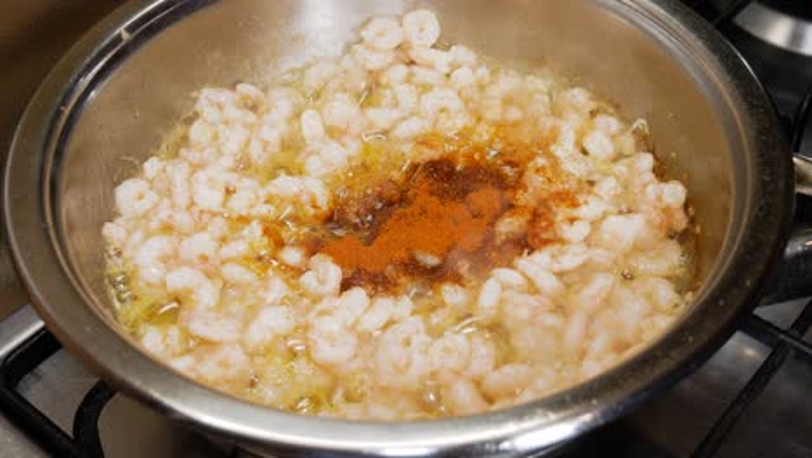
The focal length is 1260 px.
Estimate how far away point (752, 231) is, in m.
0.410
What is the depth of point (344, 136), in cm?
52.5
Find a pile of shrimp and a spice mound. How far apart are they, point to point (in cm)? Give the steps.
Pile of shrimp: at (363, 339), depth ≈ 44.9 cm
Spice mound: at (439, 219), depth ≈ 48.4 cm
Offset in the image plane ≈ 5.1 cm
Depth offset = 48.4 − 44.9 = 3.5 cm
Distance = √(offset in the image plane² + depth offset²) = √(5.1² + 3.5²) = 6.2 cm
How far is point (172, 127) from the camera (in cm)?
53.1
